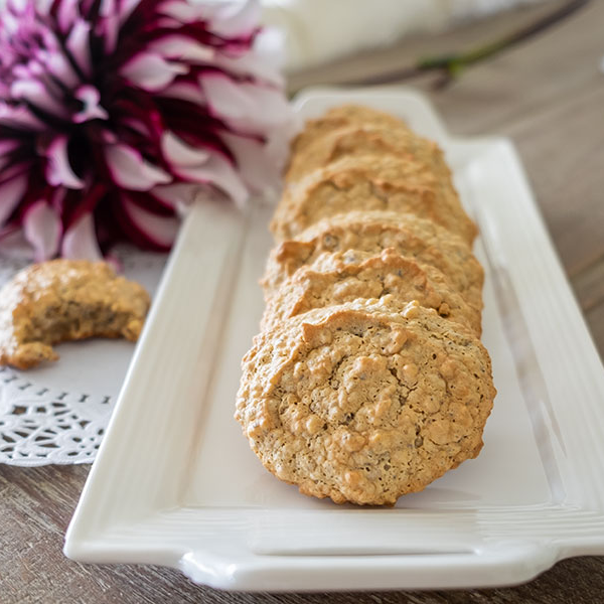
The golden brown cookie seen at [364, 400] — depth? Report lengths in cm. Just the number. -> 33.6
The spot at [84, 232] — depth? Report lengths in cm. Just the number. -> 48.0
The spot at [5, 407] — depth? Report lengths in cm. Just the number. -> 39.4
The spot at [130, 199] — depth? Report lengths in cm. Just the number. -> 48.9
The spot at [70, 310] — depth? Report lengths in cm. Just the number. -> 42.4
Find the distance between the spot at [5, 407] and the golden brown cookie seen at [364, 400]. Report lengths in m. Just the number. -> 0.126
